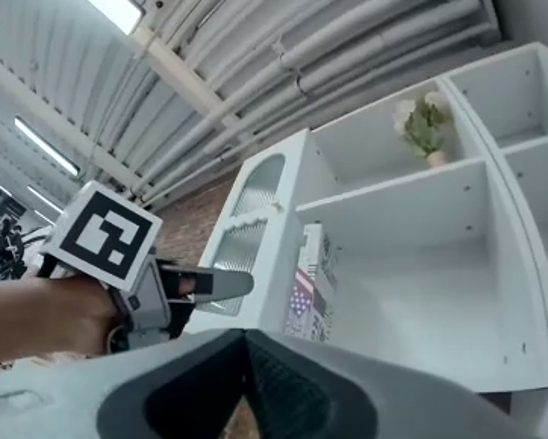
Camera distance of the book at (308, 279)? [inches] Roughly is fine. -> 16
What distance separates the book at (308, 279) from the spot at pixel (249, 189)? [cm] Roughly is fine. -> 43
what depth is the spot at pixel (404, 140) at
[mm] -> 554
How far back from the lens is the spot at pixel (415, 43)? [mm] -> 864
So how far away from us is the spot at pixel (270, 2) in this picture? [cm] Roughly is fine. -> 111
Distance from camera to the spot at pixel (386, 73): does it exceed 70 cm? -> yes
